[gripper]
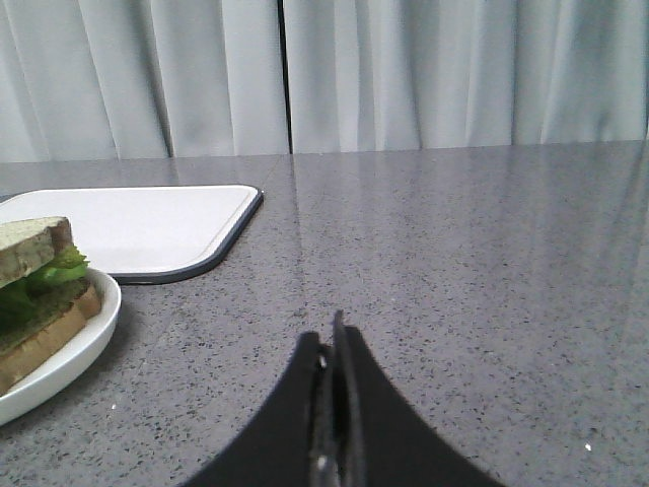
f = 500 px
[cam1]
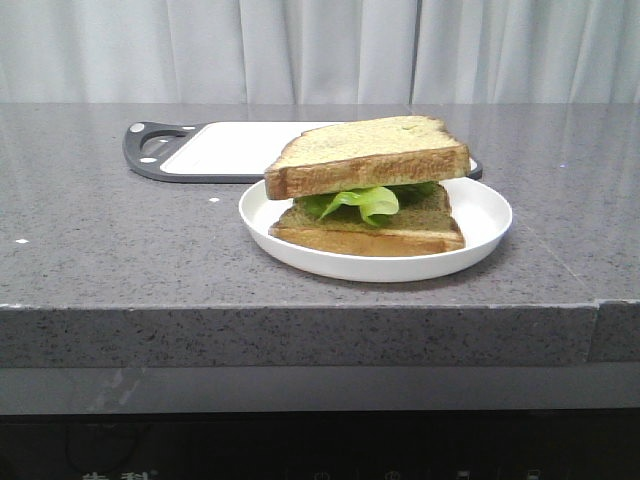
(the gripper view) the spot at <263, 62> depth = 74 cm
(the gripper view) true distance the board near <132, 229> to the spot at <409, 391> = 33 cm
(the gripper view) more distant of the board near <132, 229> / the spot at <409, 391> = the board near <132, 229>
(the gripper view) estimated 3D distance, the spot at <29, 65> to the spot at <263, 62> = 35 cm
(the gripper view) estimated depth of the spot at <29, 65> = 76 cm
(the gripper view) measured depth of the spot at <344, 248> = 43 cm
